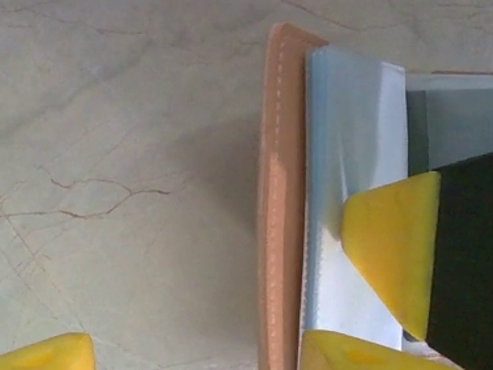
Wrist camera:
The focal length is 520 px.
**Question:** From the camera's viewpoint, would 'go right of the pale pocket leaf @ x=351, y=151' be a good hint for finding the grey card @ x=481, y=118?
**Answer:** Yes.

**Question:** Would panning the wrist camera slightly left bring the grey card @ x=481, y=118 nearer the image centre?
**Answer:** No.

**Question:** If this picture were projected onto a translucent screen, which side would the pale pocket leaf @ x=351, y=151 be on for someone watching from behind it: left or right?
**Answer:** Left.

